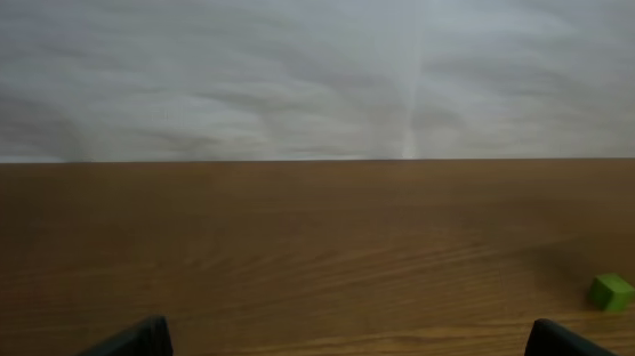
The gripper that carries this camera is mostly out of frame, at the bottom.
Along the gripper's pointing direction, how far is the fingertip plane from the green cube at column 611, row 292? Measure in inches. 9.2
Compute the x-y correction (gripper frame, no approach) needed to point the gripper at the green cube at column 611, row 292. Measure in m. right by 0.252 / down by 0.166
